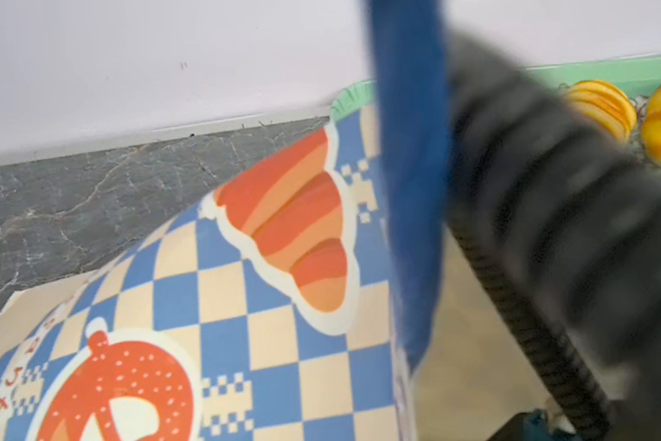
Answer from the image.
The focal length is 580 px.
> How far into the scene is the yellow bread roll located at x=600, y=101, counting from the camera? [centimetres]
Roughly 49.2 cm
